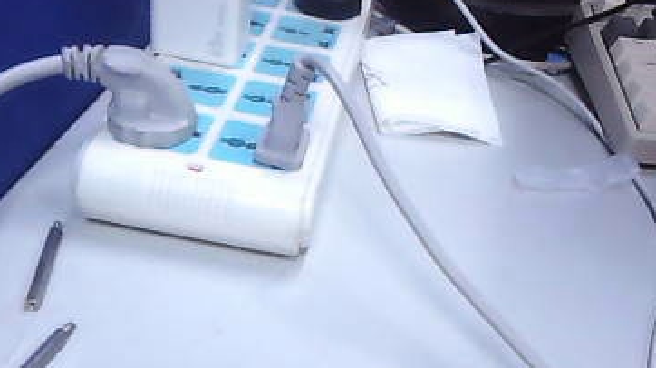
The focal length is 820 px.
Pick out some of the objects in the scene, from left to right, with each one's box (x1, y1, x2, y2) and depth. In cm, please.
metal screwdriver bit: [24, 221, 63, 312], 30.9 cm
gray power plug: [92, 45, 196, 149], 32.9 cm
gray power plug: [254, 58, 315, 170], 33.6 cm
white tissue packet: [361, 31, 502, 145], 47.4 cm

